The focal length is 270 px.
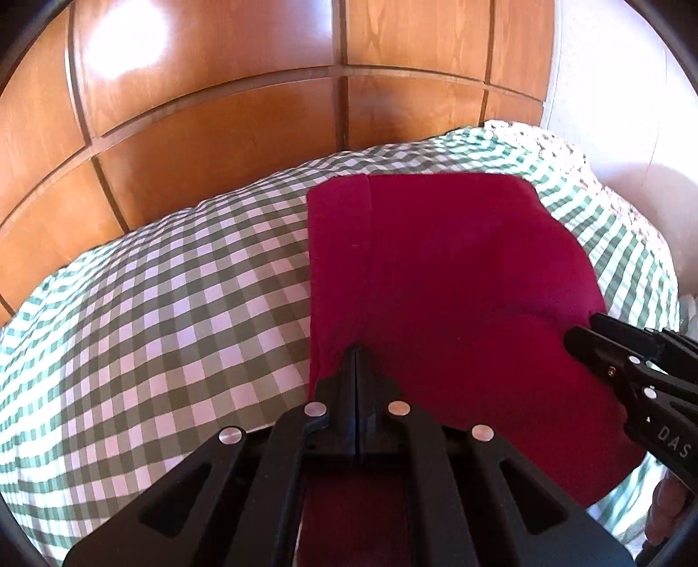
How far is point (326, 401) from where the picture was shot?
0.086 metres

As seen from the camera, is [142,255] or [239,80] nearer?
[142,255]

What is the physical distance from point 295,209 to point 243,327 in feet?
0.464

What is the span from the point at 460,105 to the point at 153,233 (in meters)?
0.617

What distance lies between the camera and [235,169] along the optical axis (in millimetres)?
353

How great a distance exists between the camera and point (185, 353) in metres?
0.155

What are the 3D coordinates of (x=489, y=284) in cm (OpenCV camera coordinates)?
(8.3, -0.3, 14.2)

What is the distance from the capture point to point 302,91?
315 millimetres

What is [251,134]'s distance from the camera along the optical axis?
1.076ft

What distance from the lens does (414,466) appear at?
0.054 metres

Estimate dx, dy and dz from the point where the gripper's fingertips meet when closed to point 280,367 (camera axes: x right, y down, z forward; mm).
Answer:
(-41, 12, 22)

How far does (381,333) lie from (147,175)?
392 millimetres

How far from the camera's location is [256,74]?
265 mm

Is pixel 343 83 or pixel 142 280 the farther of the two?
pixel 343 83

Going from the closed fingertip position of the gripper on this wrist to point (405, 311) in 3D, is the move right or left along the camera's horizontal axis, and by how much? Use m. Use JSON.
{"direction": "right", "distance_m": 0.030}

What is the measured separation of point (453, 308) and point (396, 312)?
32mm

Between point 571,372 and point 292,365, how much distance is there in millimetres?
166

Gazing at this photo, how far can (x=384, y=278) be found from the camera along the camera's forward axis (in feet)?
0.491

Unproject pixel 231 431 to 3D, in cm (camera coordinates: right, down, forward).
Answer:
(-3.5, 4.2, 6.6)

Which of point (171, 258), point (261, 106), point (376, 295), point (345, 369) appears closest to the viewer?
point (345, 369)

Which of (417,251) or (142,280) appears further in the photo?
(142,280)

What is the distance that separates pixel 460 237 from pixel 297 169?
0.872 feet

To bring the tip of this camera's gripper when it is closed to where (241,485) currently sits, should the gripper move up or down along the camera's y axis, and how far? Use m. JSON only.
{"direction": "down", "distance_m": 0.018}

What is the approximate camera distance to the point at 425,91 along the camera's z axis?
0.393m

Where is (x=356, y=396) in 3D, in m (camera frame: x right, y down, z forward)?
(0.003, 0.037, 0.088)

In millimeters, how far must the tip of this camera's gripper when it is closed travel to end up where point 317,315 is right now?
30

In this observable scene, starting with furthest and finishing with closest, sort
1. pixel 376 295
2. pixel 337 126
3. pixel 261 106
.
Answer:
pixel 337 126 > pixel 261 106 > pixel 376 295
